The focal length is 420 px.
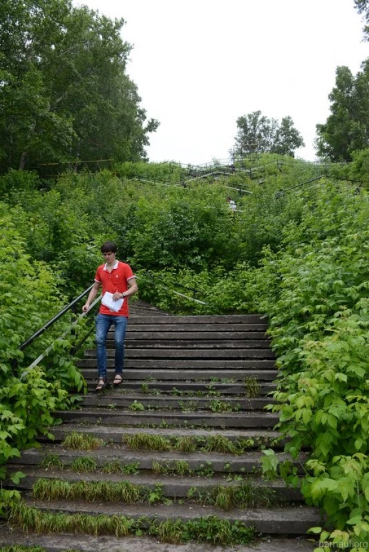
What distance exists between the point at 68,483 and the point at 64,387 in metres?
1.50

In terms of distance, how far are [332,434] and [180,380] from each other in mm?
2813

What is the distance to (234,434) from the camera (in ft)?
14.0

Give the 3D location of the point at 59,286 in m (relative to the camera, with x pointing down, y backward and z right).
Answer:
(0.22, -8.55, -2.56)

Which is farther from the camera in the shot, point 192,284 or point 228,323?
point 192,284

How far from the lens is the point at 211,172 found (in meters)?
29.3

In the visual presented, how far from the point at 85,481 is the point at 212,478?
1.13 meters

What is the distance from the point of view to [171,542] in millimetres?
3152

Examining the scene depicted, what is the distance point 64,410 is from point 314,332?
2.97 meters

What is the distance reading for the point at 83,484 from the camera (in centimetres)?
366

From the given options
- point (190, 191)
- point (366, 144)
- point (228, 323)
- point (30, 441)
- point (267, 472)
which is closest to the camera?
point (267, 472)

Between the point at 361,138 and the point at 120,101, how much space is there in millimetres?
20927

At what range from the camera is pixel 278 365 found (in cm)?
514

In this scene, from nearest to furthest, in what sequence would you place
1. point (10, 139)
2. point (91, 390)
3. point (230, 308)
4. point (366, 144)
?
point (91, 390) → point (230, 308) → point (10, 139) → point (366, 144)

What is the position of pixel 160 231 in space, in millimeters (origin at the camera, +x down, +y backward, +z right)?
(-1371, -12977, -750)

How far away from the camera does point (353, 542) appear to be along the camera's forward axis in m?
2.45

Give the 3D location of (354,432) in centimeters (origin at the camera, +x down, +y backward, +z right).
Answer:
(110, -293, 119)

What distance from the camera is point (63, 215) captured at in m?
10.7

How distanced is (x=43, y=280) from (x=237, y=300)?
190 inches

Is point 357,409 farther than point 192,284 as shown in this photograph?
No

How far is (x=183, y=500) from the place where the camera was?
3.57 meters

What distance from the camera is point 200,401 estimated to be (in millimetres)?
4902

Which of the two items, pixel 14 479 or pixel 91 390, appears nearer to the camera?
pixel 14 479
